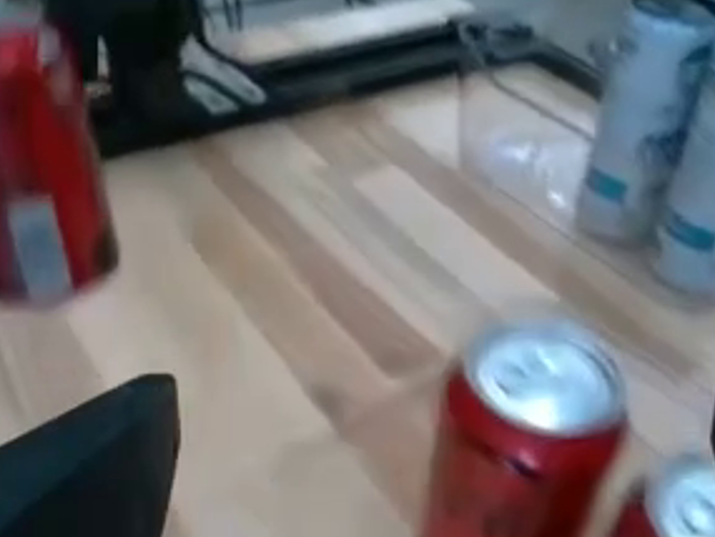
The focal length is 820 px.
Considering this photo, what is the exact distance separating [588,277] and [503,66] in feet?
1.08

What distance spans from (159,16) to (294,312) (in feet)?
0.82

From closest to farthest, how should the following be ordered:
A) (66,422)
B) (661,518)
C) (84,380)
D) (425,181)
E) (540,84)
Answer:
1. (66,422)
2. (661,518)
3. (84,380)
4. (425,181)
5. (540,84)

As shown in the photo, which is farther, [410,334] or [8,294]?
[410,334]

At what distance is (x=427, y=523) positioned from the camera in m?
0.32

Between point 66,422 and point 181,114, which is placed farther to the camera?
point 181,114

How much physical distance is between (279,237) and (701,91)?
0.28 metres

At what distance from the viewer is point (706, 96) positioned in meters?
0.46

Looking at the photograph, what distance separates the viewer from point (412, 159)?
643 mm

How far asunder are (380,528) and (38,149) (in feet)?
0.72

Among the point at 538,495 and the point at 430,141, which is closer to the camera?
the point at 538,495

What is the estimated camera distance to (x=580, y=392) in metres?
0.27

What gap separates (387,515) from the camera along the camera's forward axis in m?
0.38

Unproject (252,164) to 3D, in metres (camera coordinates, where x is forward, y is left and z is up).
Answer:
(0.627, 0.080, 0.079)

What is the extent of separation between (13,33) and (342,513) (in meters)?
0.25

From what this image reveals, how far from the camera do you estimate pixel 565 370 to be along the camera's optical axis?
0.28 m

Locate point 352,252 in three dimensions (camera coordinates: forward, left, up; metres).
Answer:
(0.542, 0.003, 0.011)

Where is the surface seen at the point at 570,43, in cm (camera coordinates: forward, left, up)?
(79.2, -20.8, 21.9)

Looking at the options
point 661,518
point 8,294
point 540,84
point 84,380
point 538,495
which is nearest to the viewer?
point 661,518

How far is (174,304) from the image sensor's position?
0.49 metres

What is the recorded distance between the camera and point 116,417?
0.09m

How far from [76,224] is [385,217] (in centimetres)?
27.2

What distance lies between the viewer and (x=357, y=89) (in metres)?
0.73
